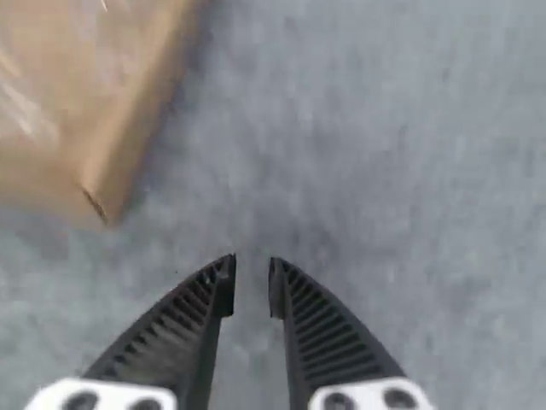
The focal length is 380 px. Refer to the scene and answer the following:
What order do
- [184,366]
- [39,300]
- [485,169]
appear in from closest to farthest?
1. [184,366]
2. [39,300]
3. [485,169]

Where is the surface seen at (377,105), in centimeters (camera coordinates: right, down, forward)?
(5.9, -6.1, 23.6)

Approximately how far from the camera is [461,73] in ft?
0.859

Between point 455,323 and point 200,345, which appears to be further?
point 455,323

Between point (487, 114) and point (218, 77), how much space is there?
0.176 metres

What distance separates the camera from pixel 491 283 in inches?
8.44

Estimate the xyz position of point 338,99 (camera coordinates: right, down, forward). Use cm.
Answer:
(3.5, -6.4, 23.1)

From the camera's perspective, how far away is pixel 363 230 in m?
0.206

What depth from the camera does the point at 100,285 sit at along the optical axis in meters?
0.169

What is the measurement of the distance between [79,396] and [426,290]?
0.576 feet

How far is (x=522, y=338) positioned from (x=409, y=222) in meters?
0.086

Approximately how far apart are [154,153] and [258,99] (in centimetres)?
6.5

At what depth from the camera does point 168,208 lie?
186mm

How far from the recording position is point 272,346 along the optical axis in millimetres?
176

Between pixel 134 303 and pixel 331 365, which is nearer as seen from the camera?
pixel 331 365

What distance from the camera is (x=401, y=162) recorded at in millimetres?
226

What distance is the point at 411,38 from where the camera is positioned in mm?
262

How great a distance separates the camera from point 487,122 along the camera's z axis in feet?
0.829

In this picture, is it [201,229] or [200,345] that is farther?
[201,229]

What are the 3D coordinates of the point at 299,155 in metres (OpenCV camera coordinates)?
(0.011, -0.028, 0.212)

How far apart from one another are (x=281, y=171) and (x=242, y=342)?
0.088m

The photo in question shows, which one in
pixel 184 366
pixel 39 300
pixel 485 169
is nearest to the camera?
pixel 184 366

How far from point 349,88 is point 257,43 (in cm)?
6.2
